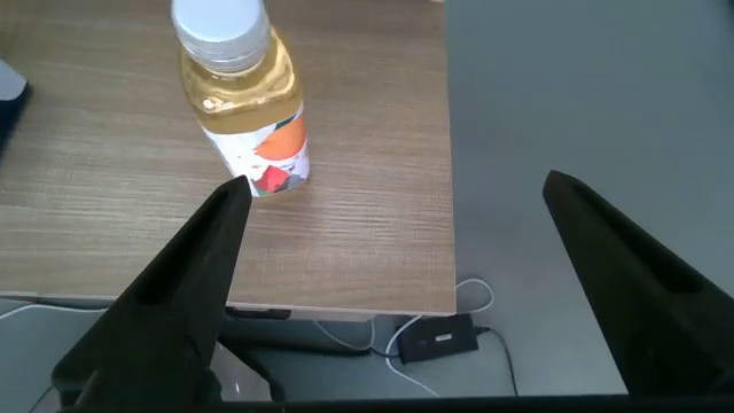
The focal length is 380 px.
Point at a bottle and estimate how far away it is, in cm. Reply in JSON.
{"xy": [241, 79], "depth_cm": 17.4}
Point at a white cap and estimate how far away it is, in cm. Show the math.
Position in the image: (223, 26)
Endpoints: (178, 35), (268, 35)
Apparent size = 268 - 178 = 90 px
True size ≈ 3.7 cm
Distance = focal length × true size / apparent size = 380 × 3.7 / 90 = 15.6 cm
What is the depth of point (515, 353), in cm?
89.3
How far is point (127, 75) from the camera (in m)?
0.355
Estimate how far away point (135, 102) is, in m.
0.346
